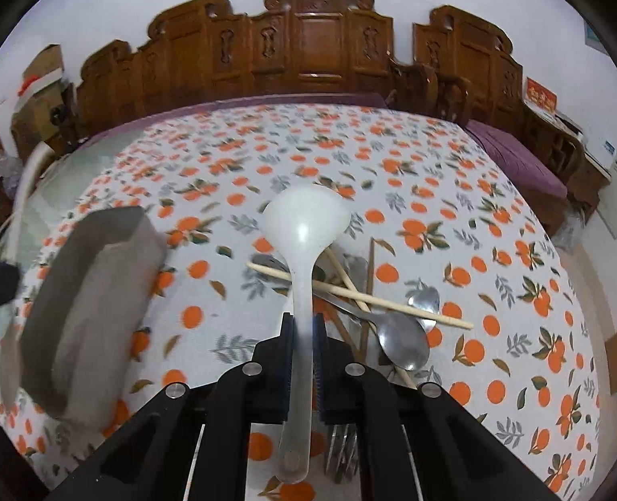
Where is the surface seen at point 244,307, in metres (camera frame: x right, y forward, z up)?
(-0.051, 0.189, -0.045)

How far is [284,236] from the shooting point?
0.132 m

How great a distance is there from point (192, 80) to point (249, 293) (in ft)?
4.418

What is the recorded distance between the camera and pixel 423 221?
0.833ft

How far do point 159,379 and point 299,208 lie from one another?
16.3 cm

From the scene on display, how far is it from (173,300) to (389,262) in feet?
0.645

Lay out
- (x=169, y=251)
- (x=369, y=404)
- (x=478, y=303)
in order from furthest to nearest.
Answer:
(x=169, y=251) > (x=478, y=303) > (x=369, y=404)

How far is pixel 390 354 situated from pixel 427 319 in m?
0.046

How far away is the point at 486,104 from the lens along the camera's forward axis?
0.886 metres

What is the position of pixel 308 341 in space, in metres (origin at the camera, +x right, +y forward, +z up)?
(0.000, 0.109, -0.042)

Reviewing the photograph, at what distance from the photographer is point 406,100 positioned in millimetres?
707

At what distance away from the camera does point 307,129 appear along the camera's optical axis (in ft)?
1.371

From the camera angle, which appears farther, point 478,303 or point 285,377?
point 478,303

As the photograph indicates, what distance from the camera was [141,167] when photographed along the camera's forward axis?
36.5 centimetres

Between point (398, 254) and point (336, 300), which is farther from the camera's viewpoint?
point (398, 254)

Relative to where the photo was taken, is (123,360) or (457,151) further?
(457,151)

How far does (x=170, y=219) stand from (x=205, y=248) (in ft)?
0.259

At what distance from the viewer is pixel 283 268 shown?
213mm

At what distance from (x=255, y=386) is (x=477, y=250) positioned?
0.260 metres

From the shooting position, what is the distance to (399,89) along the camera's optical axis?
76.5cm

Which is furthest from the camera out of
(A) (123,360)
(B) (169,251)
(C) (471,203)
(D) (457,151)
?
(D) (457,151)

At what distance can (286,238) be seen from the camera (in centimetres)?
13.1

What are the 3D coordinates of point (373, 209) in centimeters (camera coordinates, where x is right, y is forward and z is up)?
(7.1, 26.5, 4.5)
